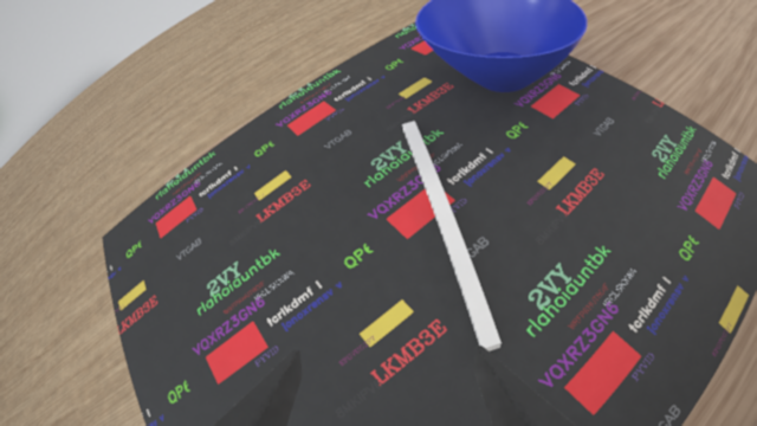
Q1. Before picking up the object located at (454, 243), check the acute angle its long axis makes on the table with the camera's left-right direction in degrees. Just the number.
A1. 79

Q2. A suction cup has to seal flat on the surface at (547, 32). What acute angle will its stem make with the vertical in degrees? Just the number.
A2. 53

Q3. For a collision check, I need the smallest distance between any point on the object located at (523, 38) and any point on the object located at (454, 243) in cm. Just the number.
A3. 5.6

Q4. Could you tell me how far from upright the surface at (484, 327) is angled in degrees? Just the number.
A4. 89

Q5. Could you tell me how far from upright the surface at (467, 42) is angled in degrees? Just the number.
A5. 40

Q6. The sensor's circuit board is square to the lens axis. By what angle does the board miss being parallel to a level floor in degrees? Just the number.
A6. 39

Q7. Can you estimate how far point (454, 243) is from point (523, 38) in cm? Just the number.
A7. 23.4

